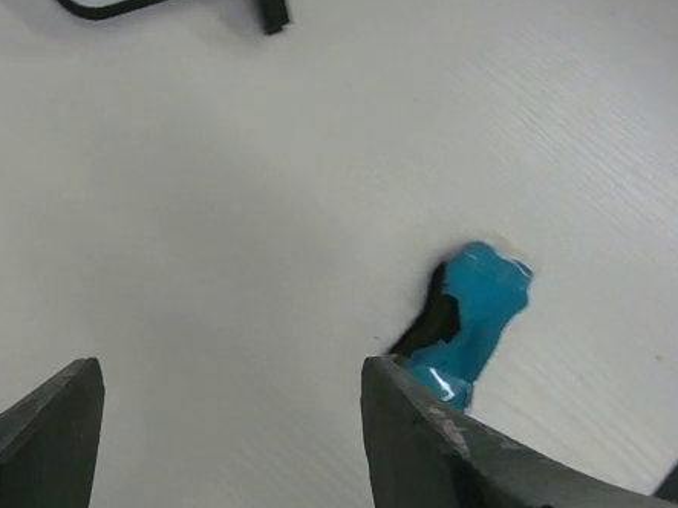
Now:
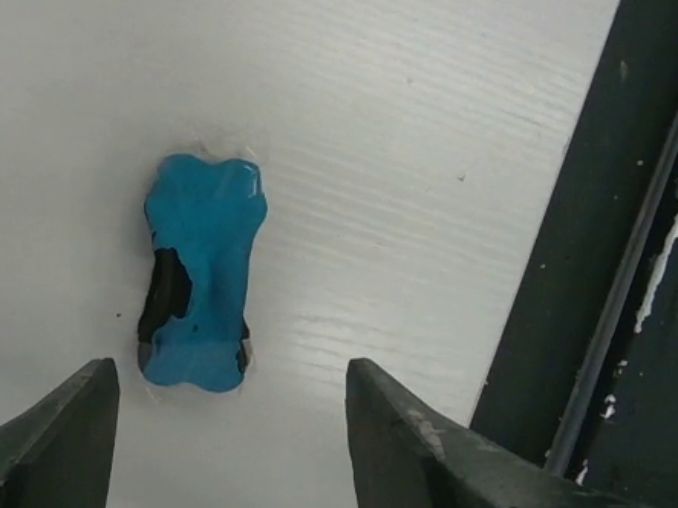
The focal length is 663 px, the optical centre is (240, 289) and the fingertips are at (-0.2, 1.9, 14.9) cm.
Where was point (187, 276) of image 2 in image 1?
[458, 321]
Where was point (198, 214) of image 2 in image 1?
[479, 286]
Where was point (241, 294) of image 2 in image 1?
[487, 353]
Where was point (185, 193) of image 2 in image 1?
[477, 268]
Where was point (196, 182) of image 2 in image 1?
[487, 265]
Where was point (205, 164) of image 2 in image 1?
[497, 256]
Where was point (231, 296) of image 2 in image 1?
[480, 351]
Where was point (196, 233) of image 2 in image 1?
[473, 297]
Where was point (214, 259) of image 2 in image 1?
[478, 320]
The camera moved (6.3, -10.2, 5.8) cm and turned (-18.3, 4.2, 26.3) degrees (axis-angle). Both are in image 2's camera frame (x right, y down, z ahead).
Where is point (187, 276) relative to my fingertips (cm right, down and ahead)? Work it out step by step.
Match in image 1: (458, 321)
Lens distortion: small
With the camera's turn undone = (458, 321) rotated by (18.3, -4.2, -26.3) degrees = (360, 19)
Parallax in y = 19 - 276 = -257 px
Pixels from centre = 19 - 289 = -270 px
Depth = (focal length * move down - pixels from centre * move ahead) / parallax = (663 * (-10.2) - (-270) * 5.8) / (-257) = (-6762.6 - (-1566)) / (-257) = -5196.6 / (-257) = 20.2 cm
Right of the camera = (x - centre x) * depth / focal length = (187 - 240) * 20.2 / 663 = -1.6 cm
Down from the camera = (y - centre y) * depth / focal length = (276 - 289) * 20.2 / 663 = -0.4 cm
Offset = (right, down, depth) - fingertips = (-1.6, -0.4, 20.2) - (-0.2, 1.9, 14.9) = (-1.4, -2.3, 5.3) cm
Between the fingers? no
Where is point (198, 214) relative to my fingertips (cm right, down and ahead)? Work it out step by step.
Match in image 1: (479, 286)
Lens distortion: small
With the camera's turn undone = (479, 286) rotated by (18.3, -4.2, -26.3) degrees = (366, -27)
Parallax in y = -27 - 214 = -241 px
Pixels from centre = -27 - 289 = -316 px
Depth = (focal length * move down - pixels from centre * move ahead) / parallax = (663 * (-10.2) - (-316) * 5.8) / (-241) = (-6762.6 - (-1832.8)) / (-241) = -4929.8 / (-241) = 20.5 cm
Right of the camera = (x - centre x) * depth / focal length = (198 - 240) * 20.5 / 663 = -1.3 cm
Down from the camera = (y - centre y) * depth / focal length = (214 - 289) * 20.5 / 663 = -2.3 cm
Offset = (right, down, depth) - fingertips = (-1.3, -2.3, 20.5) - (-0.2, 1.9, 14.9) = (-1.1, -4.2, 5.6) cm
Between the fingers? no
